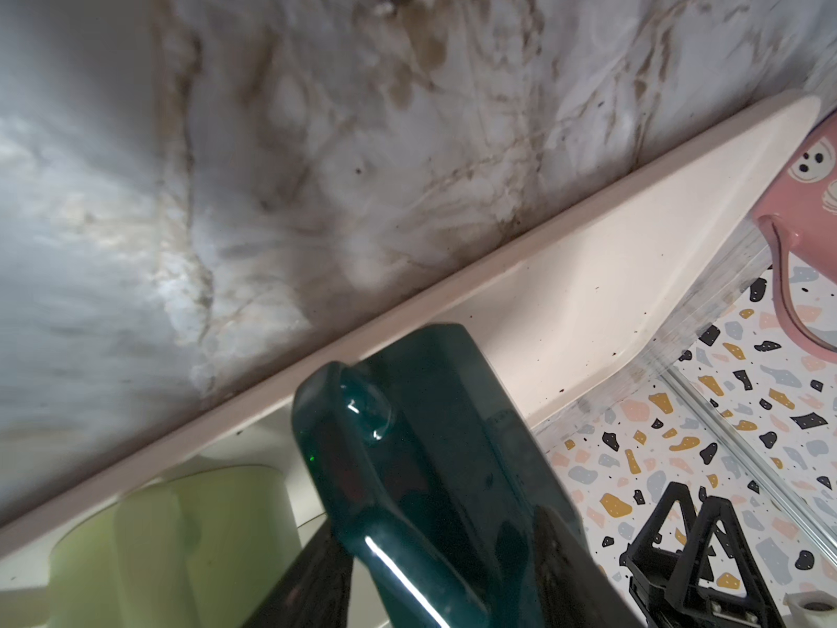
Operator: In photo terms, if a rope tied to the handle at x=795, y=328 is pulled leftwards, does the handle move toward the centre or away from the centre?
Robot: toward the centre
Operator: To separate the handle from the gripper, is it good advice to move the handle toward the camera image's left?
Robot: no
